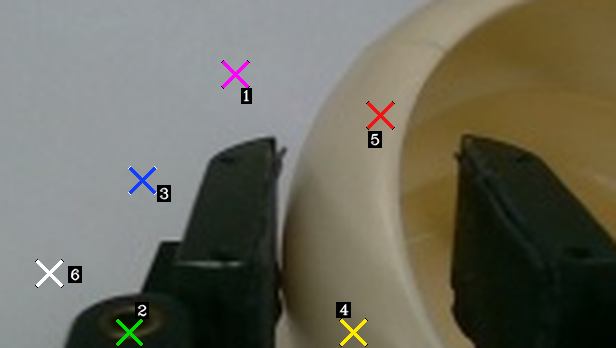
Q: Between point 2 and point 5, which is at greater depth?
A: Point 5.
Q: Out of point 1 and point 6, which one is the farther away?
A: Point 1.
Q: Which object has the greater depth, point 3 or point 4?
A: Point 3.
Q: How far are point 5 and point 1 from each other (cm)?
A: 13.1 centimeters.
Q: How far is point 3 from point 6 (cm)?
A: 3.4 centimeters.
